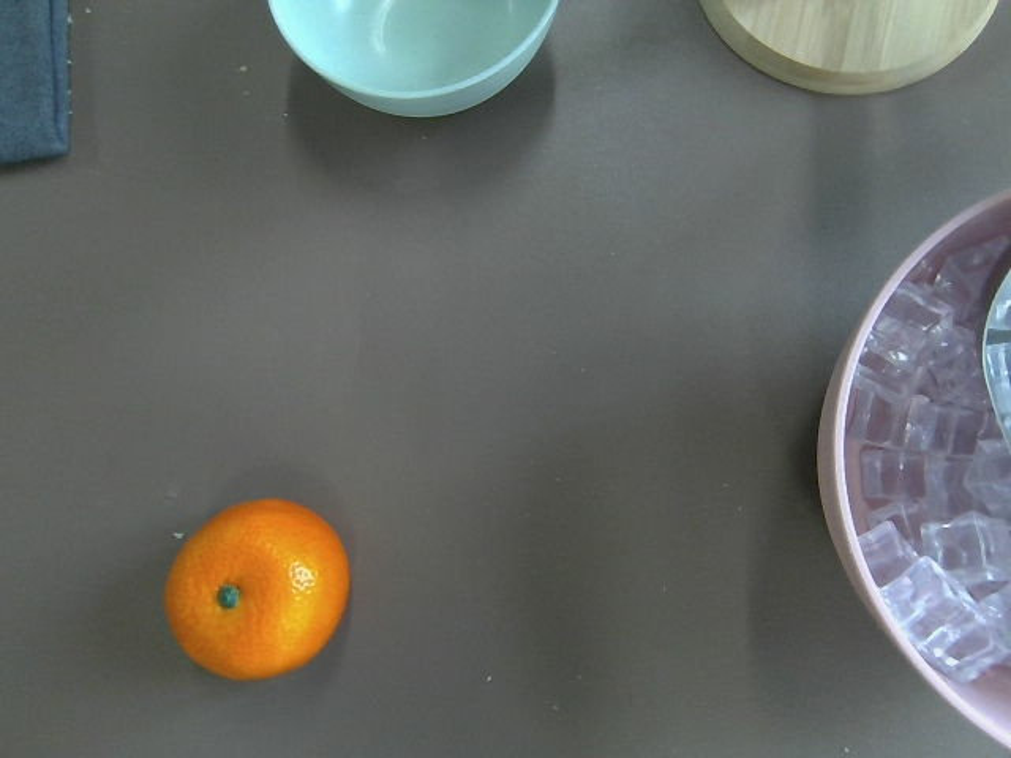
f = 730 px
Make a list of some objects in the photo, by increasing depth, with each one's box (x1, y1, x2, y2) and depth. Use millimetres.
- pink bowl: [818, 191, 1011, 749]; 255 mm
- clear ice cube: [881, 557, 1008, 682]; 258 mm
- clear ice cube: [921, 512, 1011, 591]; 270 mm
- clear ice cube: [858, 521, 918, 586]; 270 mm
- clear ice cube: [881, 281, 954, 335]; 273 mm
- clear ice cube: [858, 316, 929, 396]; 280 mm
- clear ice cube: [932, 237, 1009, 322]; 285 mm
- clear ice cube: [924, 456, 976, 521]; 288 mm
- clear ice cube: [867, 499, 937, 550]; 291 mm
- clear ice cube: [916, 327, 992, 411]; 292 mm
- clear ice cube: [904, 395, 986, 455]; 295 mm
- clear ice cube: [847, 373, 910, 445]; 300 mm
- clear ice cube: [861, 448, 926, 499]; 304 mm
- round wooden board: [700, 0, 997, 95]; 345 mm
- light blue bowl: [270, 0, 559, 117]; 370 mm
- blue cloth: [0, 0, 70, 163]; 380 mm

